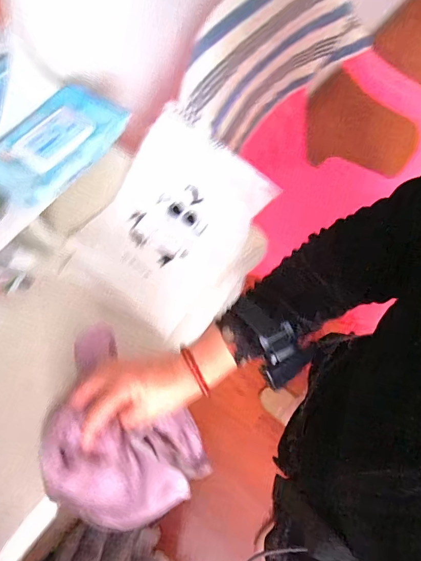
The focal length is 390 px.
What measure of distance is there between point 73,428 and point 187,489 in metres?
0.209

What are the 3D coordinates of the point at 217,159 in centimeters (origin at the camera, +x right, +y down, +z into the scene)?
(1.2, -19.7, 63.0)

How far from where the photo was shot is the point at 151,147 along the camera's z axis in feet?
2.089

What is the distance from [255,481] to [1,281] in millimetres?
1000

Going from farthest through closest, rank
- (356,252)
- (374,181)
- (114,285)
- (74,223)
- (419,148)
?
1. (374,181)
2. (419,148)
3. (74,223)
4. (114,285)
5. (356,252)

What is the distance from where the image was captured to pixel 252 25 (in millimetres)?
707

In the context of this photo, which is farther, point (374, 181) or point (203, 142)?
point (374, 181)

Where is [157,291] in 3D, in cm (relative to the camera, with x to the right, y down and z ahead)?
(-8.3, 1.7, 60.9)

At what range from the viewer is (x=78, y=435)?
389mm

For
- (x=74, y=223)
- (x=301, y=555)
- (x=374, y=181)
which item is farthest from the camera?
(x=374, y=181)

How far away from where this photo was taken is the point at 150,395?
15.68 inches

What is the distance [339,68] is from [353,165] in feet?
0.941

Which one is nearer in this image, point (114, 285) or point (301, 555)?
point (301, 555)

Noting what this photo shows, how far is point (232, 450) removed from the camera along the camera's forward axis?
1.252 metres

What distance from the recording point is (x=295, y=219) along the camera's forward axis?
4.177 ft

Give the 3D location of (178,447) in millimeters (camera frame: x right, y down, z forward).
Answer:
(-39, 200, 475)

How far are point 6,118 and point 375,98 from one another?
33.17 inches

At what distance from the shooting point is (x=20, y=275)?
0.606 meters

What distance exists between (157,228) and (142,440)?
13.13 inches

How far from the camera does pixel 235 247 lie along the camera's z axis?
642 millimetres

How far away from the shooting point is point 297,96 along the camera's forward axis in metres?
0.939

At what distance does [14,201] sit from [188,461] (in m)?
0.415

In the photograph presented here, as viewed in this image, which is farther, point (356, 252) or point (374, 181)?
point (374, 181)
